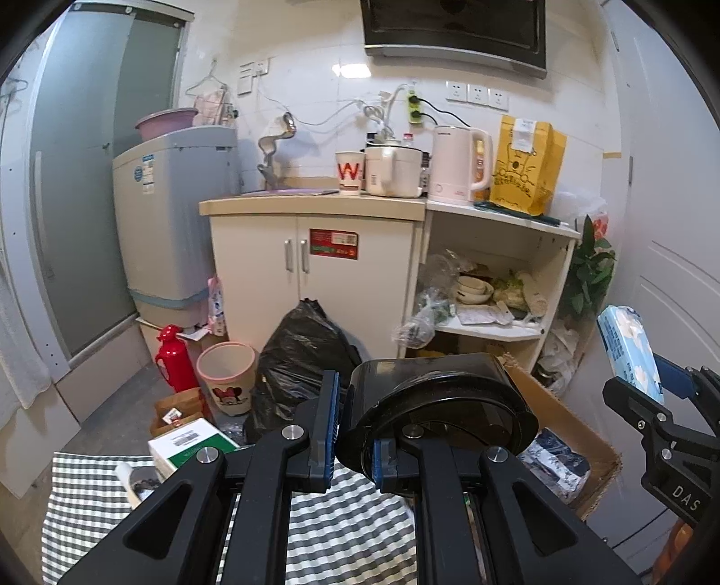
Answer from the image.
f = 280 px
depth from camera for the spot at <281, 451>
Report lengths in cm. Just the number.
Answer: 6.8
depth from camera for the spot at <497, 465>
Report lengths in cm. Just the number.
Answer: 5.8
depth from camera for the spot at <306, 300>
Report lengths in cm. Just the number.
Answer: 82.6
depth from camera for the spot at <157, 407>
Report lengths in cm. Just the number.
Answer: 69.3
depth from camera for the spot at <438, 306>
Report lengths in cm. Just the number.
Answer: 79.7
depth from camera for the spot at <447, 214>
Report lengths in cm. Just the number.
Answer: 100.2
